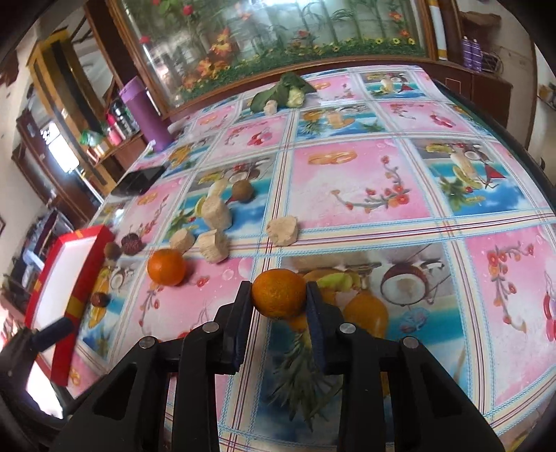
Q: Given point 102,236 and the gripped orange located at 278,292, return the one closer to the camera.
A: the gripped orange located at 278,292
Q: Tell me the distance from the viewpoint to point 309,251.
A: 15.4cm
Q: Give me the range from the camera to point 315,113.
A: 31.9cm
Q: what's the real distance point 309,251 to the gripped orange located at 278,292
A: 5.7cm
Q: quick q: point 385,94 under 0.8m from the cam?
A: yes
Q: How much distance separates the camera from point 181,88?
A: 112.0cm
